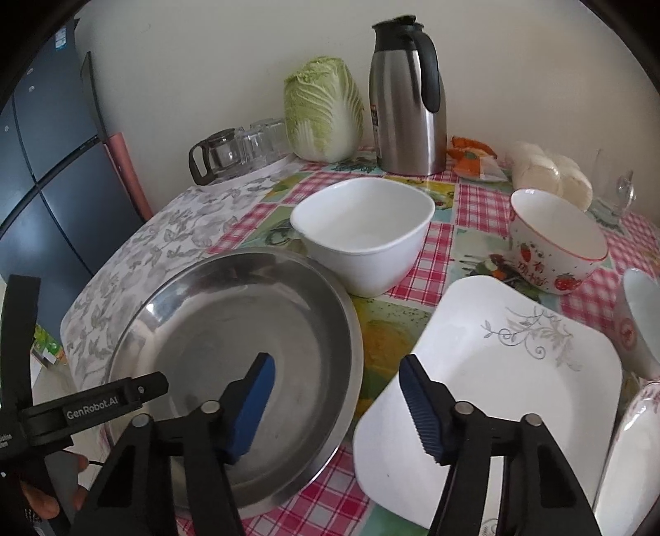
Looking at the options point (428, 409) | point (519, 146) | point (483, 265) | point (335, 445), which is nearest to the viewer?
point (428, 409)

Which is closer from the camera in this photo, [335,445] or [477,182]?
[335,445]

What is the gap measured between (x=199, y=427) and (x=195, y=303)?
0.662ft

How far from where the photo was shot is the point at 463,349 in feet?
0.505

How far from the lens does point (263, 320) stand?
0.696 ft

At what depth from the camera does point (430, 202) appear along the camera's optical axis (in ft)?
0.614

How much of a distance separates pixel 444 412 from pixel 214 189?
560 mm

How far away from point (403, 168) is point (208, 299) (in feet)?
1.121

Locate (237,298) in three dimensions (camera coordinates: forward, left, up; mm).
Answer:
(233, 94, -8)

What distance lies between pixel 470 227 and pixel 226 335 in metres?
0.279

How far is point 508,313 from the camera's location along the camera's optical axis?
0.506ft

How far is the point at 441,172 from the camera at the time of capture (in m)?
0.367

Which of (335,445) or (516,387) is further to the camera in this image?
(516,387)

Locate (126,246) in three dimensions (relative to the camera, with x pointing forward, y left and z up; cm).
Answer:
(40.9, 45.3, 9.5)

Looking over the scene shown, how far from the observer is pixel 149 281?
294 mm

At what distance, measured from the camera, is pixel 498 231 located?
24.4 cm

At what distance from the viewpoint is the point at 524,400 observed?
0.121 meters

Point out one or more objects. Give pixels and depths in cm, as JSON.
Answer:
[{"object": "square white plate", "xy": [515, 371], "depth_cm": 13.7}]
